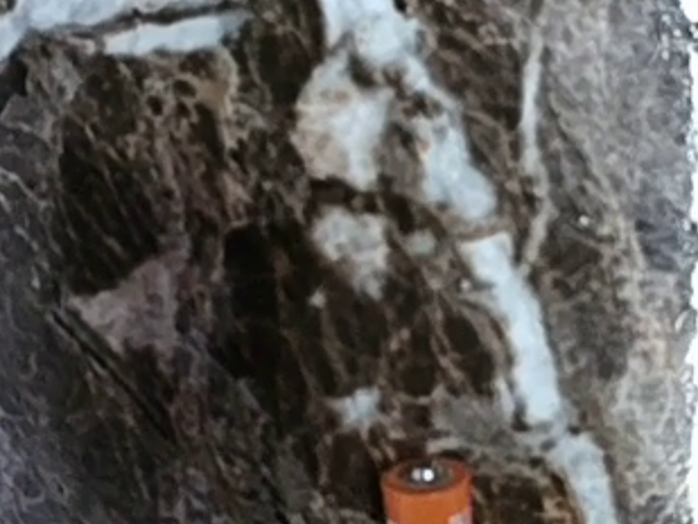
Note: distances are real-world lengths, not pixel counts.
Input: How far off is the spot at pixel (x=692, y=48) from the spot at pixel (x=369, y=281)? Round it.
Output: Looks like 0.05 metres.
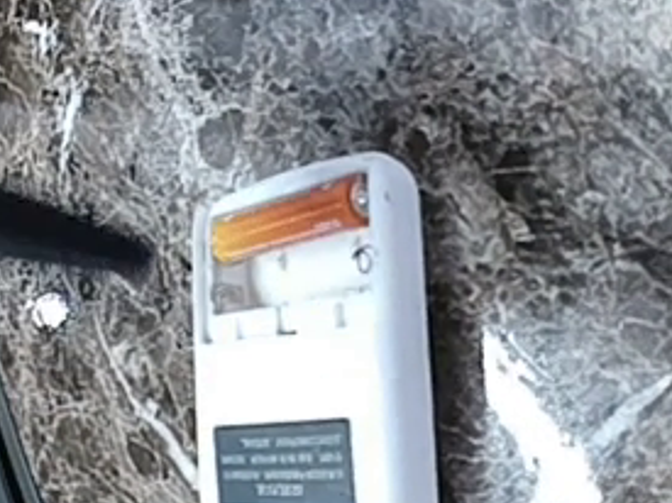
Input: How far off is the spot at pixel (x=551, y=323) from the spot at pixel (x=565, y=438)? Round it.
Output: Looks like 0.02 metres.
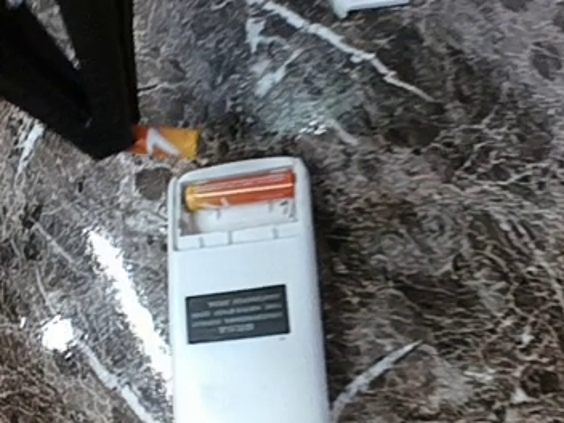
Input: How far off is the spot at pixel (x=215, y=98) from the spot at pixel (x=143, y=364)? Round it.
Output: Looks like 0.12 metres.
